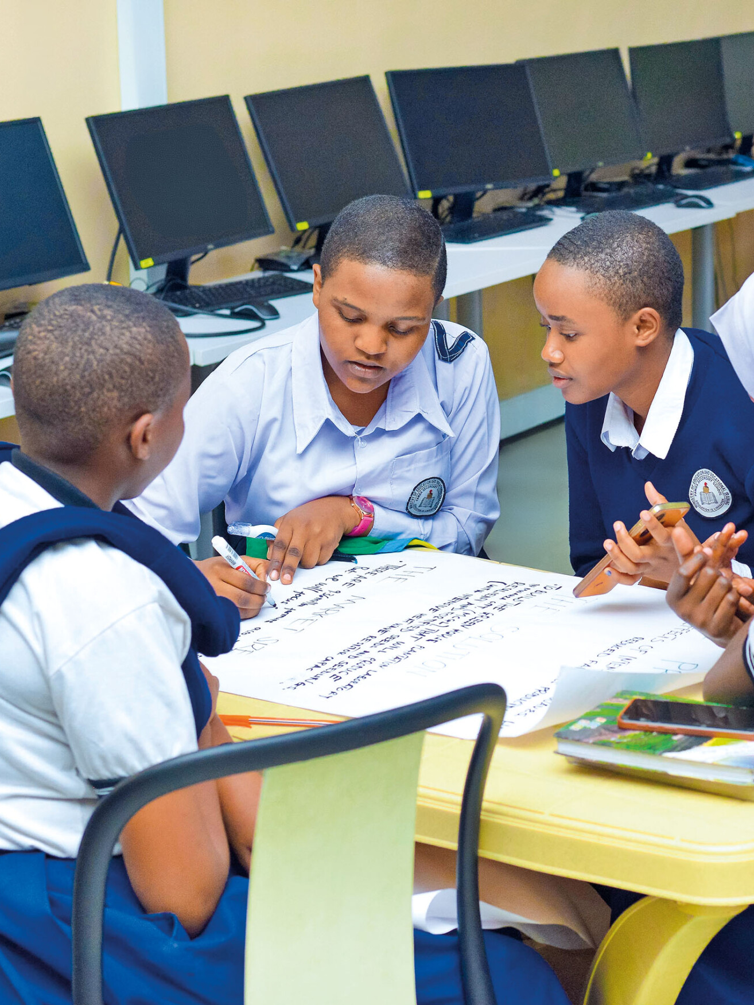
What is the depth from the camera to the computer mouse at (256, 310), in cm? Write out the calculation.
Edges: (230, 308), (279, 312)
True size parallel to the image plane ≈ 10.4 cm
Size in pixels = √((279 - 230)² + (312 - 308)²) = 49 px
Focal length ≈ 1430 px
Depth = focal length × true size / size in pixels = 1430 × 10.4 / 49 = 303.5 cm
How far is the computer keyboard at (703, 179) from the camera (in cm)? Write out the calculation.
Edges: (662, 182), (753, 173)
True size parallel to the image plane ≈ 31.7 cm
Size in pixels = √((753 - 662)² + (182 - 173)²) = 91 px
Depth = focal length × true size / size in pixels = 1430 × 31.7 / 91 = 498.1 cm
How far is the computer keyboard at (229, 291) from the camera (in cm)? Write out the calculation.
Edges: (172, 302), (310, 282)
True size parallel to the image plane ≈ 31.7 cm
Size in pixels = √((310 - 172)² + (302 - 282)²) = 139 px
Depth = focal length × true size / size in pixels = 1430 × 31.7 / 139 = 326.1 cm
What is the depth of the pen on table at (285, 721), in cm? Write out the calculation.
Edges: (219, 717), (335, 724)
True size parallel to the image plane ≈ 11.0 cm
Size in pixels = √((335 - 219)² + (724 - 717)²) = 116 px
Depth = focal length × true size / size in pixels = 1430 × 11.0 / 116 = 135.6 cm
